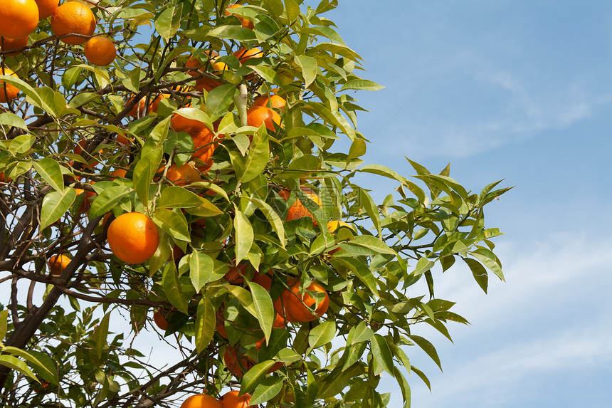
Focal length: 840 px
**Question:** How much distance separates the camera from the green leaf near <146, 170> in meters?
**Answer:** The camera is 1.192 m from the green leaf near <146, 170>.

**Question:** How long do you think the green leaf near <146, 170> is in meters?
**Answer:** Around 0.090 m long.

